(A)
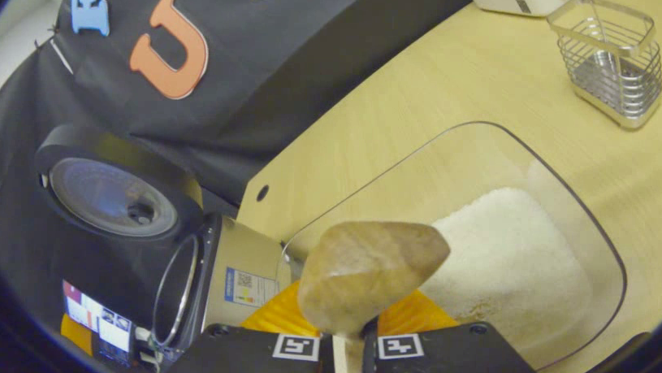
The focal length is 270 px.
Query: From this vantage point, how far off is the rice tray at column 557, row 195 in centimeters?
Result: Roughly 18.0 cm.
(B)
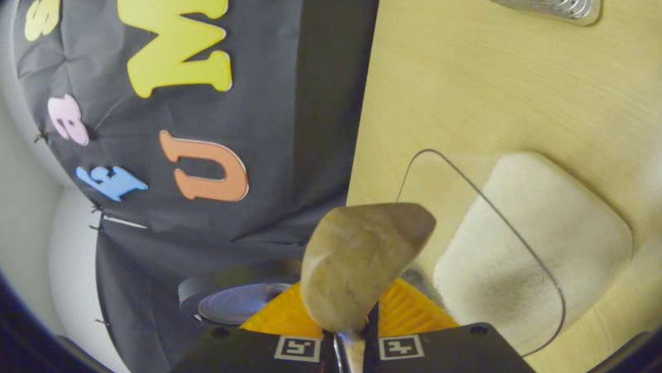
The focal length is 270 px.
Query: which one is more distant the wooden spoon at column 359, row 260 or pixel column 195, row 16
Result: Pixel column 195, row 16.
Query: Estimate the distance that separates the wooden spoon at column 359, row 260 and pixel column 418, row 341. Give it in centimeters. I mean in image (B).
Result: Roughly 3.8 cm.
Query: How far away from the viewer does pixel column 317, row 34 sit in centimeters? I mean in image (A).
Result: Roughly 51.6 cm.
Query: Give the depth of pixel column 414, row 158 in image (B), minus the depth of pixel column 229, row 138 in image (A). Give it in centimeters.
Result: -34.7 cm.
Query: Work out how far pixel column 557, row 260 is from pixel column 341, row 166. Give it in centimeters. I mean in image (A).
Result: Roughly 39.0 cm.
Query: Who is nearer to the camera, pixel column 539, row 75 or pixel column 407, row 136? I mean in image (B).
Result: Pixel column 539, row 75.
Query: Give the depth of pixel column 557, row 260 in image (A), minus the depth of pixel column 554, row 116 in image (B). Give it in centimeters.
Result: -3.9 cm.
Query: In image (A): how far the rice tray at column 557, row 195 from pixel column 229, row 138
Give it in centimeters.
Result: Roughly 84.7 cm.
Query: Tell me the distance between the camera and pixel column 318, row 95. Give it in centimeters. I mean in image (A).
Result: Roughly 66.5 cm.
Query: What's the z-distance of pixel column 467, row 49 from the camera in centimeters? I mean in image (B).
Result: Roughly 27.7 cm.
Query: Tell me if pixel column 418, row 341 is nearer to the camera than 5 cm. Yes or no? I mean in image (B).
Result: No.
